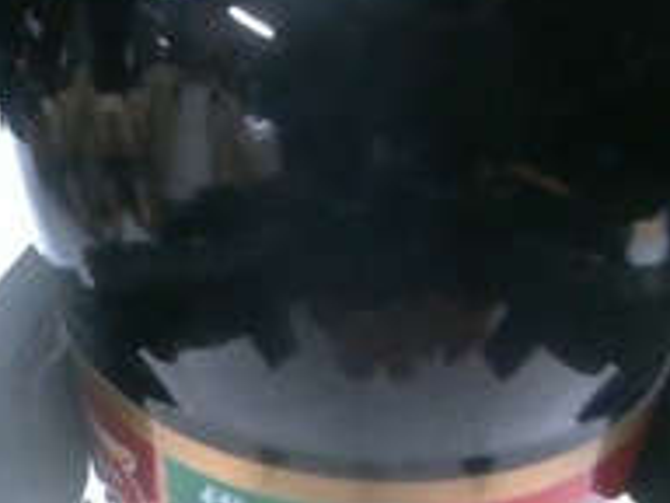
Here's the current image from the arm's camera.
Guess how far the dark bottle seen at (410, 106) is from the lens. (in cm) It's roughly 4.3 centimeters from the lens.
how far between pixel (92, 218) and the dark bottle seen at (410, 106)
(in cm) Just about 2.3 centimeters.
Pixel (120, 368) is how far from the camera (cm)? That's 6.0 centimeters.
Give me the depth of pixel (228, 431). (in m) Close to 0.058 meters.
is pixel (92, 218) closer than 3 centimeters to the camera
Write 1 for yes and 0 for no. 0
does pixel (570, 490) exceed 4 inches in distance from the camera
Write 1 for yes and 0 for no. 0
